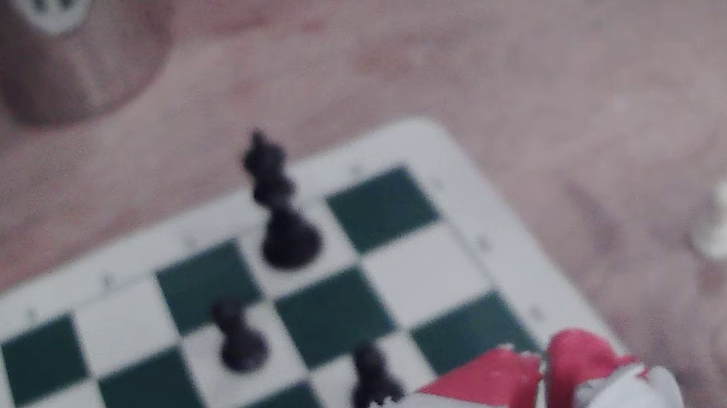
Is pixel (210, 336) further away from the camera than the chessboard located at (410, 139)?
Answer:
no
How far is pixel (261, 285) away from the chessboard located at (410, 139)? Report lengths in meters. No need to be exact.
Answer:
0.09 meters
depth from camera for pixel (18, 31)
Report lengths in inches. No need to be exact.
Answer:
15 inches
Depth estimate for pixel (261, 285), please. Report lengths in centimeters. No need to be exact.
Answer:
33 centimeters
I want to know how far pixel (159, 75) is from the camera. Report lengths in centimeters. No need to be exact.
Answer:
43 centimeters
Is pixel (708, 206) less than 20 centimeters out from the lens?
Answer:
no
